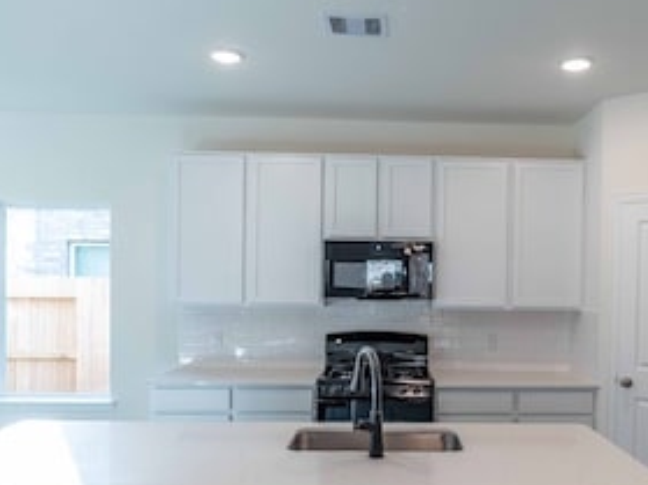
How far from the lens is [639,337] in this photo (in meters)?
3.70

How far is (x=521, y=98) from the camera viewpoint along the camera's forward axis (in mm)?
4064

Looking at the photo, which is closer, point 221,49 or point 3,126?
point 221,49

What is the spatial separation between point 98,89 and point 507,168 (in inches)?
98.4

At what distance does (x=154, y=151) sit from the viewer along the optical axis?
490 cm

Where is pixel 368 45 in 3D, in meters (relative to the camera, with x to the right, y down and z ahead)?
(0.22, -0.91, 3.31)

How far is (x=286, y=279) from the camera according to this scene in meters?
4.42

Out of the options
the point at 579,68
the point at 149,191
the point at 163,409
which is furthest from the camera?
the point at 149,191

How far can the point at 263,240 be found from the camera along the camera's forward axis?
14.6 feet

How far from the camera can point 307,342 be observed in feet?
15.4

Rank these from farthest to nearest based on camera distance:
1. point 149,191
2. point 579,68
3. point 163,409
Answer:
point 149,191 → point 163,409 → point 579,68

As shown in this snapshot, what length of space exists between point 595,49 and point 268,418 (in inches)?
104

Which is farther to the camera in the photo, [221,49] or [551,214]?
[551,214]

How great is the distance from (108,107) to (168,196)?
657mm

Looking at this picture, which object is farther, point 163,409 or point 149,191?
point 149,191

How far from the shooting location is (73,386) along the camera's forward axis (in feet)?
16.2

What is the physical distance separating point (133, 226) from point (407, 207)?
6.16 feet

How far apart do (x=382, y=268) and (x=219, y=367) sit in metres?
1.23

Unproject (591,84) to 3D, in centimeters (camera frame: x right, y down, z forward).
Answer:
(148, -86, 373)

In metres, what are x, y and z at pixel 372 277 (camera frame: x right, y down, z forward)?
(0.32, 0.23, 4.28)

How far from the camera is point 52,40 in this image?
137 inches

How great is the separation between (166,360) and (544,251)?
2.65 metres

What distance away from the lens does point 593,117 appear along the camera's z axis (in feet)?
13.8
